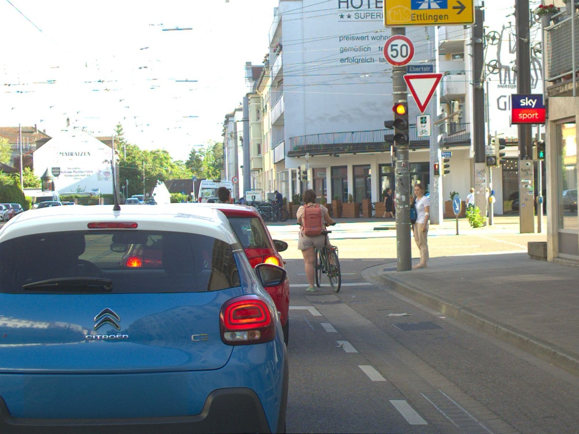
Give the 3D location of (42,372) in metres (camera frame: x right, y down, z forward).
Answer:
(-1.10, 0.69, 5.55)

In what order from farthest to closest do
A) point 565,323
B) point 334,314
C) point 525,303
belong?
point 334,314
point 525,303
point 565,323

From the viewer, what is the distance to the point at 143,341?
18.3 ft

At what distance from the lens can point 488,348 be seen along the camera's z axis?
12369 millimetres

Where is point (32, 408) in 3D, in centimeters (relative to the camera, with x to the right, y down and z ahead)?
(-114, 85, 551)

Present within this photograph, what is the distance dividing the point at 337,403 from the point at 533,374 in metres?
2.03

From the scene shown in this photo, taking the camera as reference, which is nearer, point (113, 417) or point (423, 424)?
point (113, 417)

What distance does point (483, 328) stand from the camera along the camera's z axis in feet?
46.6

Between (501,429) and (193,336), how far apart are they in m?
3.37

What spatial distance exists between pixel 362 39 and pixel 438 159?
10.2 m

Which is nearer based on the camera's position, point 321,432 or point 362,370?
point 321,432

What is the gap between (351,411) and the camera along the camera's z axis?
9.00 metres

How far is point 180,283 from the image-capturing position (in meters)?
5.60

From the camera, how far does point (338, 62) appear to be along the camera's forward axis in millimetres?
73885

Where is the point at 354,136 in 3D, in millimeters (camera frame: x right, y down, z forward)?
(3892, -4785, 74026)

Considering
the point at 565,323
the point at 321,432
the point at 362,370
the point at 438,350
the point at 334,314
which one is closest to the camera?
the point at 321,432

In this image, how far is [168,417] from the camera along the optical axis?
5.57 m

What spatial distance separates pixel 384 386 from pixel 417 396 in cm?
48

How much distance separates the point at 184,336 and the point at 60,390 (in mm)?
599

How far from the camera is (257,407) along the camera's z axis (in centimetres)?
559

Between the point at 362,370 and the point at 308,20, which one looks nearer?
the point at 362,370

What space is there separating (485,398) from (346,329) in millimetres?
5296

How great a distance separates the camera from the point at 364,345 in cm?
1303
